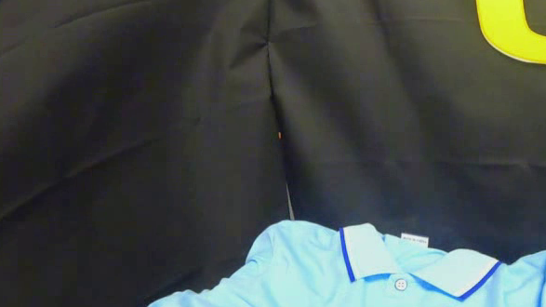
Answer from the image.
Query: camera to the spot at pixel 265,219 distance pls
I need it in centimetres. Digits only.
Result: 76.7
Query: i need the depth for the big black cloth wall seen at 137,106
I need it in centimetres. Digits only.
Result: 58.2
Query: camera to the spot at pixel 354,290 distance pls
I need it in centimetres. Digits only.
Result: 19.7
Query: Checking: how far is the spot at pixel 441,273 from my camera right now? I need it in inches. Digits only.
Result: 7.3
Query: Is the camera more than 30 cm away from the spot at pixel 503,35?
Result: Yes
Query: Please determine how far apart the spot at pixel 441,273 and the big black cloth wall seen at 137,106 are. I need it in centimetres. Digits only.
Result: 61.2
